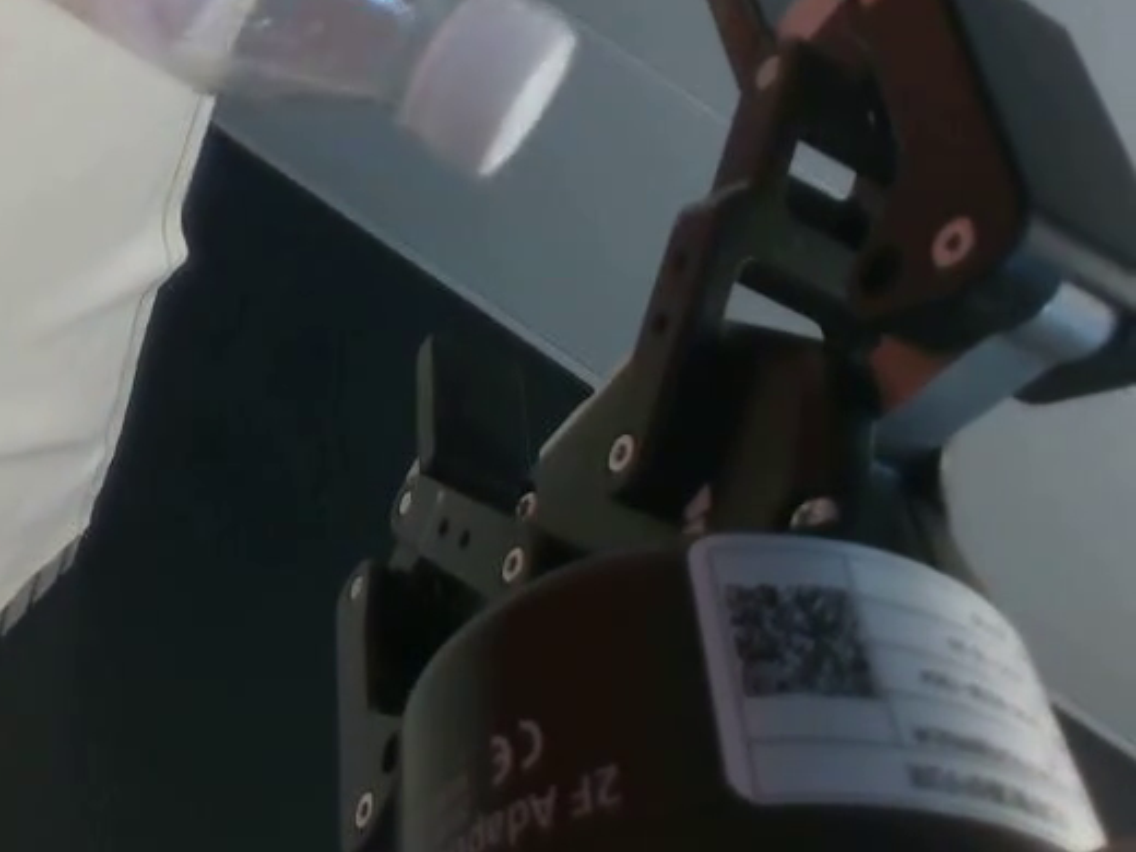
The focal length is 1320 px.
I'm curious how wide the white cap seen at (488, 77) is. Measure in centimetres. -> 2.5 centimetres
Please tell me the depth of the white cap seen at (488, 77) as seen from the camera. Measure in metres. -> 0.228 metres
